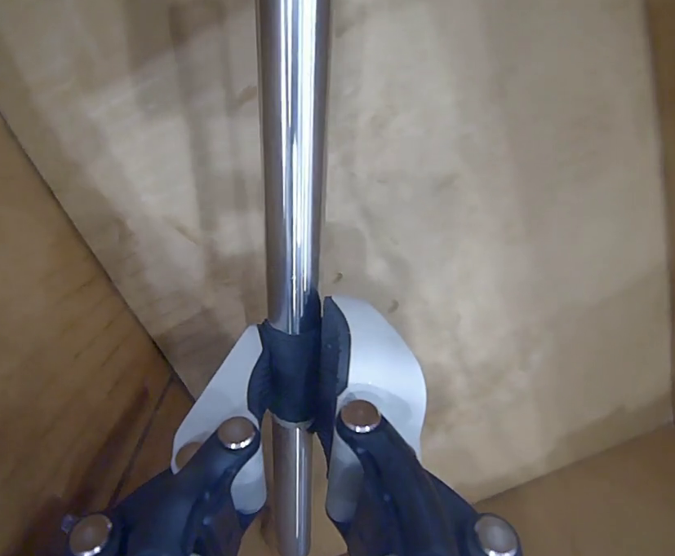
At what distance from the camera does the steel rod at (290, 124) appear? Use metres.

It's about 0.087 m away.

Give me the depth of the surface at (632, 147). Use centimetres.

17.4 cm or so.

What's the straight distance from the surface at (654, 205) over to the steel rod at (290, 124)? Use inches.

approx 7.1 in

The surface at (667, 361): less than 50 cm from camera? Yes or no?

yes

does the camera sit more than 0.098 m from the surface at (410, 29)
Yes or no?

yes

